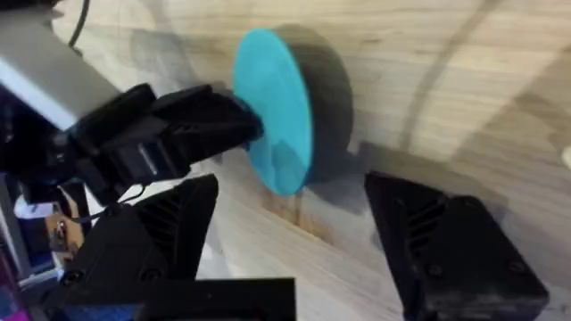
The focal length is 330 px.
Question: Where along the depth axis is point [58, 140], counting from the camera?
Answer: 23.4 cm

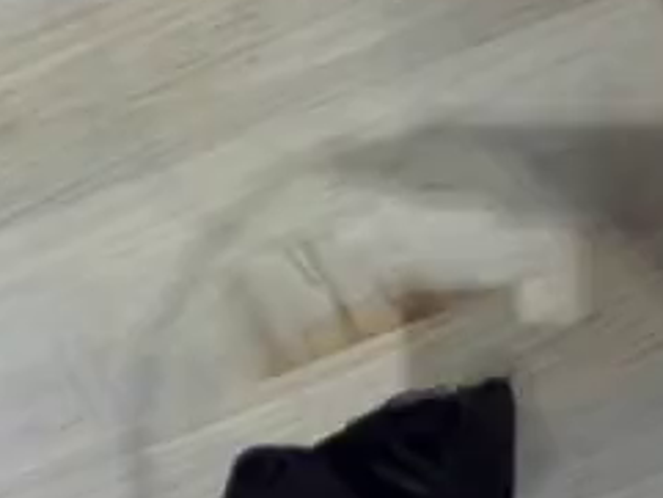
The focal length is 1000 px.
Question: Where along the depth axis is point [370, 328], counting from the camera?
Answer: 39.6 cm

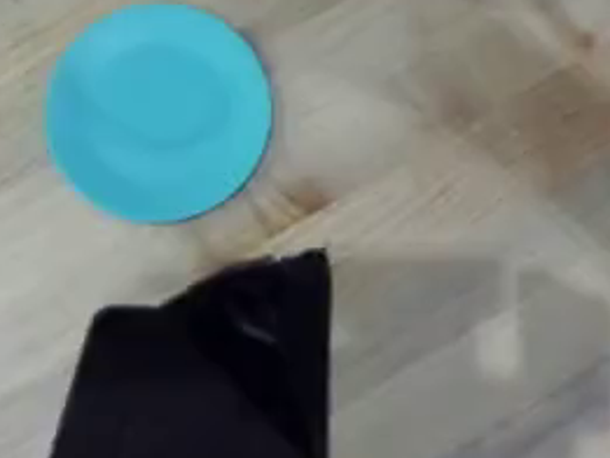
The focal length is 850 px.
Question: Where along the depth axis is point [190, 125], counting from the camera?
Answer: 43.7 cm

